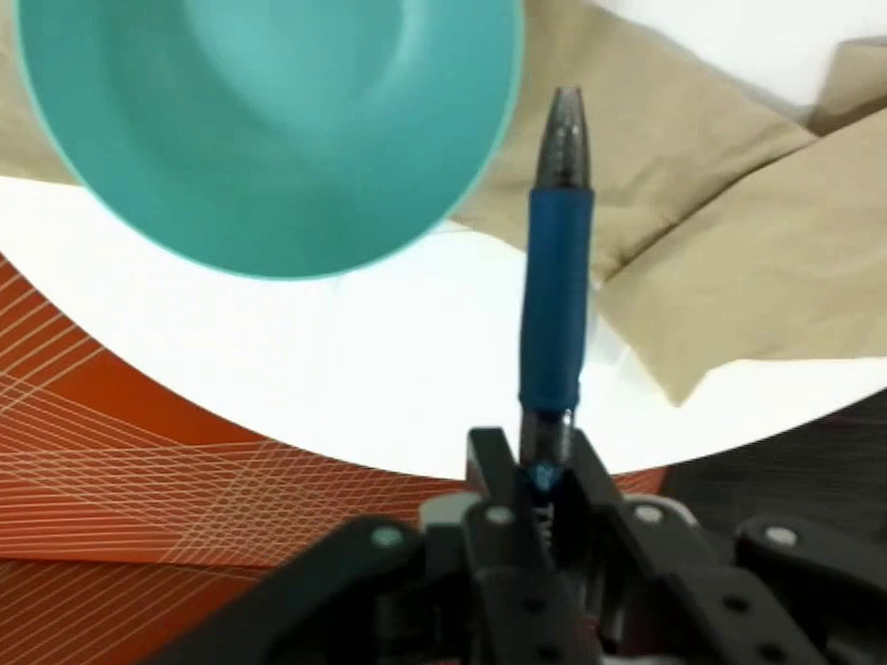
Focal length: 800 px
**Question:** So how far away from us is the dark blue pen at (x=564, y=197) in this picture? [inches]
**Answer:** 5.4 inches

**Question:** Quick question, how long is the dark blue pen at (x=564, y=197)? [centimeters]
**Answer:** 7.4 centimeters

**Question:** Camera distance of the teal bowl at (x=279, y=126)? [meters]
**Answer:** 0.344 meters

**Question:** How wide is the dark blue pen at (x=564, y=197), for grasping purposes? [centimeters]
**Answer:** 1.1 centimeters

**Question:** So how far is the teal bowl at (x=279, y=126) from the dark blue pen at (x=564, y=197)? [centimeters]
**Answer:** 23.5 centimeters

